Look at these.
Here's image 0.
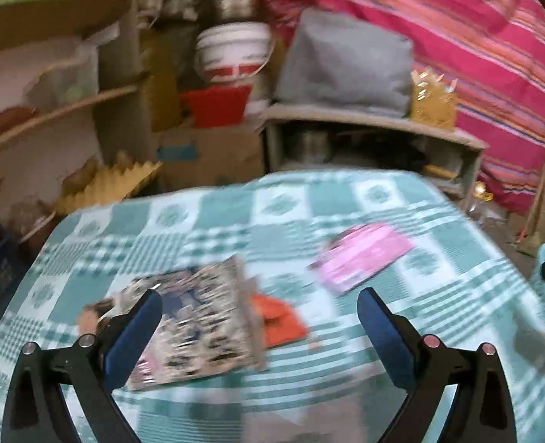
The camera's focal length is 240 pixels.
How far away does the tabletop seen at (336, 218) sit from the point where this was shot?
31.2 centimetres
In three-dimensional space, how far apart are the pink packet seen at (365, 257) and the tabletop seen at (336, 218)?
9.1 centimetres
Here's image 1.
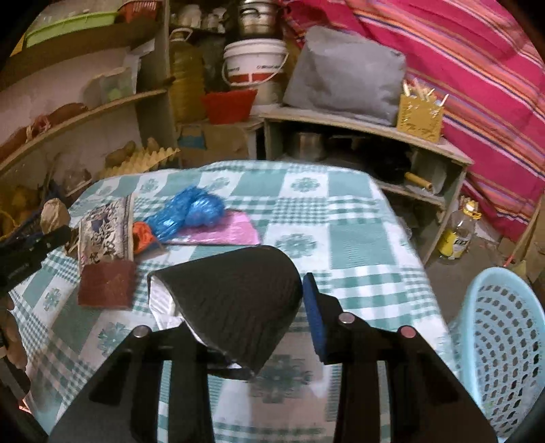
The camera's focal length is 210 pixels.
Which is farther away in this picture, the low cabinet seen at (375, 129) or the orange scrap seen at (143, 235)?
The low cabinet
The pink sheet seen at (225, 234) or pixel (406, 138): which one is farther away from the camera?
Pixel (406, 138)
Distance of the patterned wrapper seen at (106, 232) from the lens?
20.4 centimetres
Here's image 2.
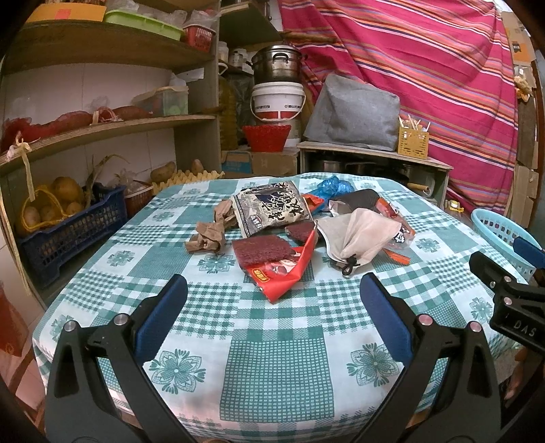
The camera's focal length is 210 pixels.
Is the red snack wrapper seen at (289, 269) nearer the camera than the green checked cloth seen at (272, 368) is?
No
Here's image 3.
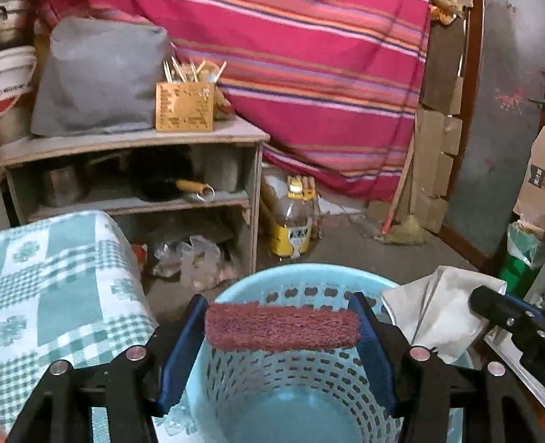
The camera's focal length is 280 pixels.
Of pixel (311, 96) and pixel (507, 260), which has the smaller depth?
Pixel (507, 260)
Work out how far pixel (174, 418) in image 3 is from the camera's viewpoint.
14.8 centimetres
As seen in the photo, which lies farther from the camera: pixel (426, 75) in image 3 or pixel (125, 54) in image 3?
Pixel (426, 75) in image 3
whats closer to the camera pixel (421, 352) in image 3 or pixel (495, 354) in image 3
Pixel (421, 352) in image 3
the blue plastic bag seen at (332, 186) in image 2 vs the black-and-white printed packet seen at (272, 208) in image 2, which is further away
The blue plastic bag
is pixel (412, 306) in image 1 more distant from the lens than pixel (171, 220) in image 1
No
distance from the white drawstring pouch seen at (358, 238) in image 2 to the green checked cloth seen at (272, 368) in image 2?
16.6 centimetres
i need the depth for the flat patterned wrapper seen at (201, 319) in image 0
14.9 centimetres
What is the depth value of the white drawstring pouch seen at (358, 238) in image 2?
22.9 centimetres
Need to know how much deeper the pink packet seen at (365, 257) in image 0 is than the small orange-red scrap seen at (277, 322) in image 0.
5.3 centimetres
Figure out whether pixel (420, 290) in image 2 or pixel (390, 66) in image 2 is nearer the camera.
Pixel (420, 290) in image 2
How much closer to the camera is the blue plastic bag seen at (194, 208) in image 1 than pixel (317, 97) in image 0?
53.1 centimetres
